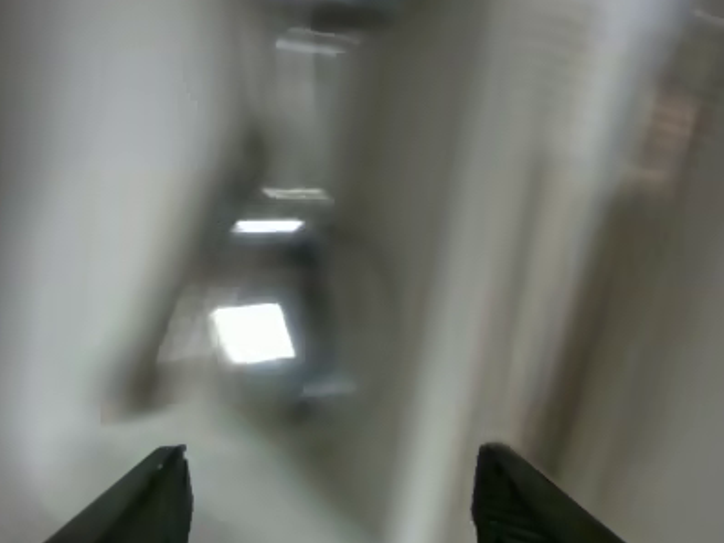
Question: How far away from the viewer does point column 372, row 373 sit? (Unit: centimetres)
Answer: Approximately 18.7cm.

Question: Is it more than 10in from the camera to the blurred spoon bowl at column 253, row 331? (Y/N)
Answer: N

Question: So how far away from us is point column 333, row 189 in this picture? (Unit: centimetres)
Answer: About 17.6cm from the camera.

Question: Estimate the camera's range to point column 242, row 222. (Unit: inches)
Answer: Estimated at 6.9in.

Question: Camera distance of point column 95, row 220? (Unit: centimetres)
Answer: Roughly 16.9cm.

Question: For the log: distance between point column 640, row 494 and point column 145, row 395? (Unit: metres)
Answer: My estimate is 0.170m.

